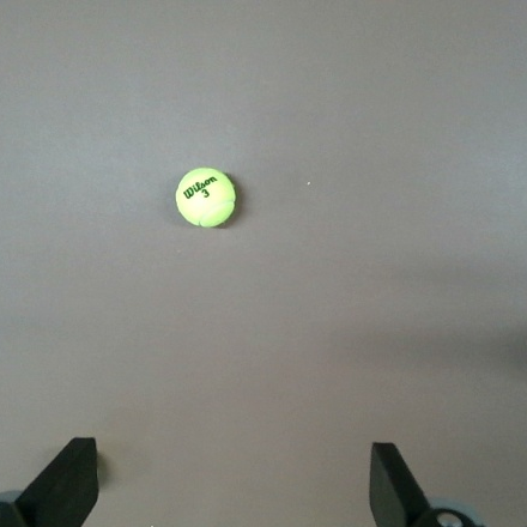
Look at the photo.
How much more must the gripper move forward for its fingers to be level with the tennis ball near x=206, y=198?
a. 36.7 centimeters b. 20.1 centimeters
a
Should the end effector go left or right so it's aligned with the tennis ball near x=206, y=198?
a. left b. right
a
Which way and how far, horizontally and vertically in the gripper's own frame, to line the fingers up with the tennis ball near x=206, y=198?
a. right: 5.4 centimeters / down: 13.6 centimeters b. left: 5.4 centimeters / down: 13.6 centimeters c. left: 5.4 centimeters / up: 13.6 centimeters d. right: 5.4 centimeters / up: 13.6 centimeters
c
